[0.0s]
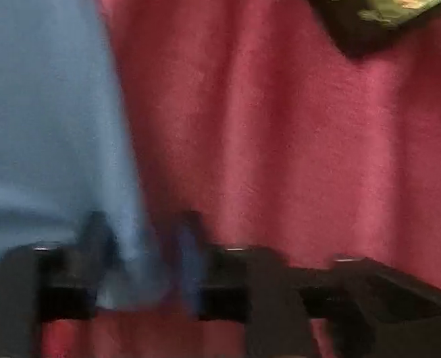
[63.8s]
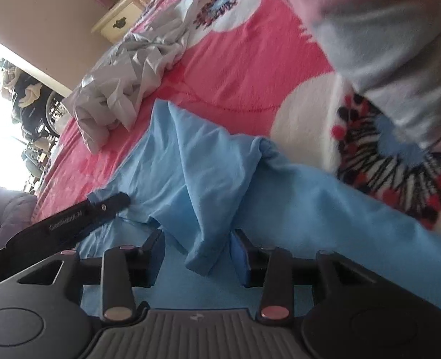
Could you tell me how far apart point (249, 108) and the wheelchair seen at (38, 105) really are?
195.4 centimetres
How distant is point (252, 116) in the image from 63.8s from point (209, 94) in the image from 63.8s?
7.7 centimetres
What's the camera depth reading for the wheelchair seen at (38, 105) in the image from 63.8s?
157.5 centimetres
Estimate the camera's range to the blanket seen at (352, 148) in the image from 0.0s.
18.8 centimetres
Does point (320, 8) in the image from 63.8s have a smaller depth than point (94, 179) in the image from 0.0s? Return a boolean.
True
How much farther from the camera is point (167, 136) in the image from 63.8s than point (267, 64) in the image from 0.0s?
9.9 centimetres
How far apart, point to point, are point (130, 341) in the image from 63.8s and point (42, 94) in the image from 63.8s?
204.7 centimetres
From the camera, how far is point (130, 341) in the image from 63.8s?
4.6 centimetres
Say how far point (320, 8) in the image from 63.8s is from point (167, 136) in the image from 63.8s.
22.5 centimetres
